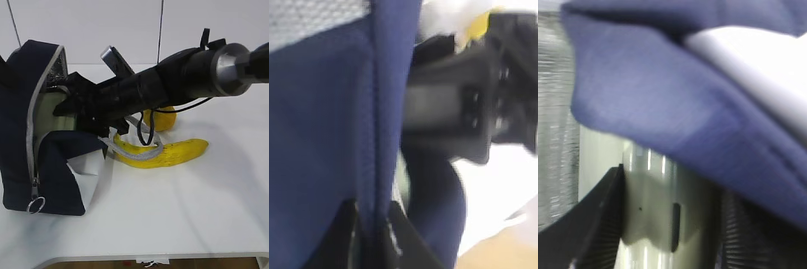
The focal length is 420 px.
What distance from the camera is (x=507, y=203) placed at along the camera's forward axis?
0.464 metres

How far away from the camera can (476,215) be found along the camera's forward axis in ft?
1.417

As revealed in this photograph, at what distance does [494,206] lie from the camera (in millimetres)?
451

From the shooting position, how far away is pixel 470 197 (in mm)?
427

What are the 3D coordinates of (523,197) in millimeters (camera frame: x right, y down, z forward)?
(131, 69, 482)

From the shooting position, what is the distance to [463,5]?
415mm

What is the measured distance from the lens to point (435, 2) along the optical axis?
0.387 meters

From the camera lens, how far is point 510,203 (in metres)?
0.466

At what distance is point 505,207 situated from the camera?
46.1 cm

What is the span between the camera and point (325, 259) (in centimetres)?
8.5

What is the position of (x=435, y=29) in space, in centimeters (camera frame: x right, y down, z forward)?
(2.9, -9.7, 38.9)
